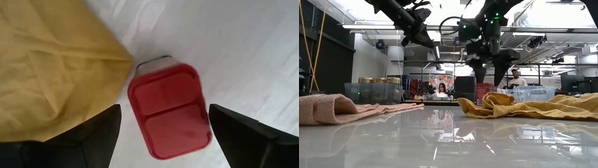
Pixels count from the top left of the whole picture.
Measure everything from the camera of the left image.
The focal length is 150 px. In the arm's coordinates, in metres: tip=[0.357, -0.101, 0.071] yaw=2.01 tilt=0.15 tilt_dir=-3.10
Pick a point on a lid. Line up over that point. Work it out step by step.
Lid: pixel (168, 109)
Spot straight below the gripper: (167, 110)
Offset right in the picture ≈ 0.001 m
Offset up in the picture ≈ 0.002 m
Picture right, in the arm's axes = (cos(yaw), sin(yaw)) = (cos(2.01), sin(2.01)) = (-0.425, 0.905)
Picture up, in the arm's axes = (-sin(yaw), cos(yaw)) = (-0.905, -0.425)
Move = offset right · picture right + offset up · picture up = 0.001 · (-0.425, 0.905) + 0.002 · (-0.905, -0.425) = (-0.002, 0.000) m
Target = tip + move = (0.357, -0.101) + (-0.002, 0.000) = (0.355, -0.101) m
Distance to move = √((-0.002)² + 0.000²) = 0.002 m
Lined up before the move (within 0.02 m)? 0.002 < 0.02, so yes
